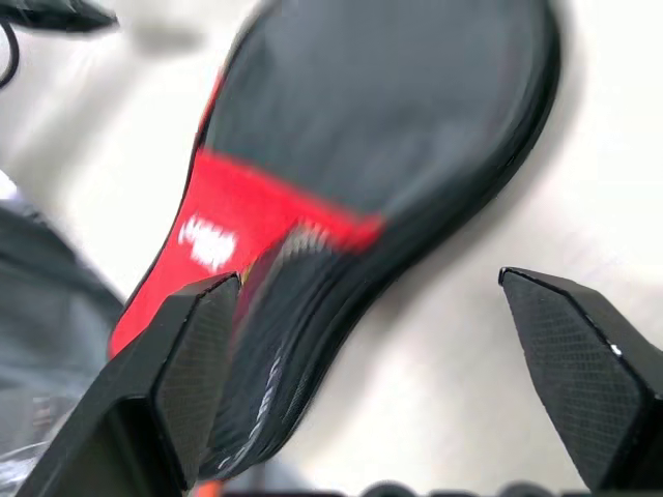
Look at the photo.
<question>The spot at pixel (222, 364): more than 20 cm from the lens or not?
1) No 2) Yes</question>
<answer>1</answer>
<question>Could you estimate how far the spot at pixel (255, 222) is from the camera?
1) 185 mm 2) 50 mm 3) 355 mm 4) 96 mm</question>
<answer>1</answer>
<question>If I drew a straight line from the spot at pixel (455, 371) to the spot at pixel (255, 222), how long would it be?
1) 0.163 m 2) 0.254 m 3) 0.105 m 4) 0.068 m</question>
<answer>3</answer>
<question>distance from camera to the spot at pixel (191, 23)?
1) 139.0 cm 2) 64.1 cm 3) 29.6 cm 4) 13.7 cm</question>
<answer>3</answer>
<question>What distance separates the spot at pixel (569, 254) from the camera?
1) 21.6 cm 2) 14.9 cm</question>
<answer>2</answer>
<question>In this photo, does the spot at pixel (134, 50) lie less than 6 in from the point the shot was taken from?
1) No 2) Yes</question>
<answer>1</answer>
